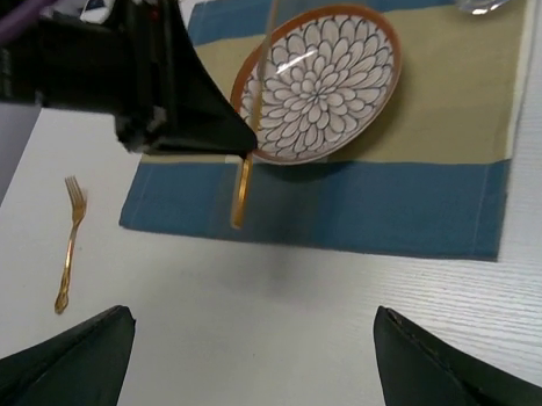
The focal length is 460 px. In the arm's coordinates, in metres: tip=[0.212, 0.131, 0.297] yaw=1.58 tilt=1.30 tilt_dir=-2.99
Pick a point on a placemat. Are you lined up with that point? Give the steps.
Placemat: at (417, 186)
Going straight down, the gripper lands at: (421, 397)
Error right in the picture ≈ 0.020 m
Error up in the picture ≈ 0.198 m
Picture right, in the arm's axes = (cos(yaw), sin(yaw)) = (cos(1.58), sin(1.58)) = (-0.009, 1.000)
Picture up, in the arm's axes = (-sin(yaw), cos(yaw)) = (-1.000, -0.009)
Move = error right × picture right + error up × picture up = 0.020 × (-0.009, 1.000) + 0.198 × (-1.000, -0.009) = (-0.198, 0.018) m
New position = tip + move = (0.212, 0.131) + (-0.198, 0.018) = (0.014, 0.149) m
Length of the move = √((-0.198)² + 0.018²) = 0.199 m
Lined up (within 0.02 m)? 0.199 ≥ 0.02, so no
